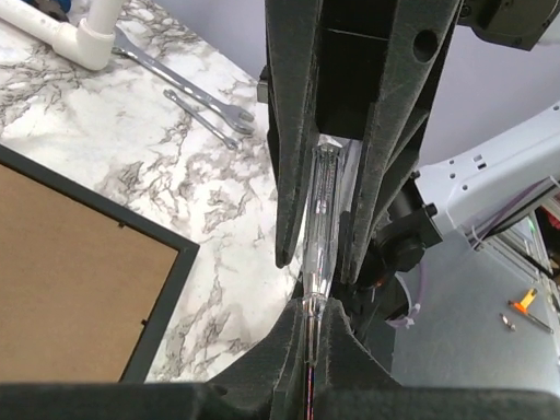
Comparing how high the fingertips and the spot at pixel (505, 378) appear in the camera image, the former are higher.
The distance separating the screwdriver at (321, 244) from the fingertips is 0.02 m.
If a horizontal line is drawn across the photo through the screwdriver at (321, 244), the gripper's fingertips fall below it.
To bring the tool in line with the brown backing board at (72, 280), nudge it left.
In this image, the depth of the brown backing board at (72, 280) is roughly 0.33 m.
